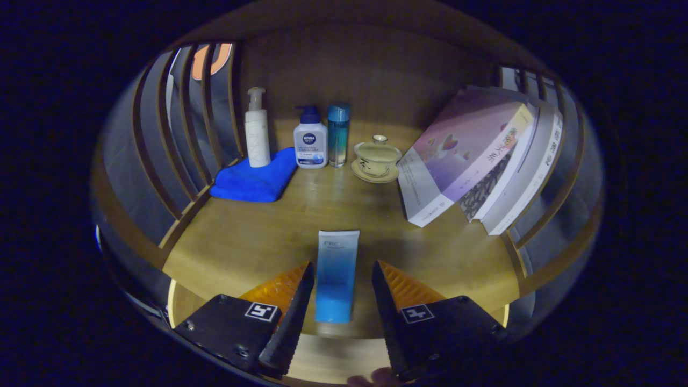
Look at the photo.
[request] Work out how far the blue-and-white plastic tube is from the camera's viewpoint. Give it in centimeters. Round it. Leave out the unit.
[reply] 14
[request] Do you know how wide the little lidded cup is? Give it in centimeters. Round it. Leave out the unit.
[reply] 7
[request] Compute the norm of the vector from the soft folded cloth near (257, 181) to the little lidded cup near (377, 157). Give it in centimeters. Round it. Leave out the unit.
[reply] 19
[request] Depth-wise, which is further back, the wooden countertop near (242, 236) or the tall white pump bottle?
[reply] tall white pump bottle
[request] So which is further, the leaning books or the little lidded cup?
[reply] little lidded cup
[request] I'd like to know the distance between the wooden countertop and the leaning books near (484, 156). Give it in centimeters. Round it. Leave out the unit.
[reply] 31
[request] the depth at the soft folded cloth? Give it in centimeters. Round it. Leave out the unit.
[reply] 25
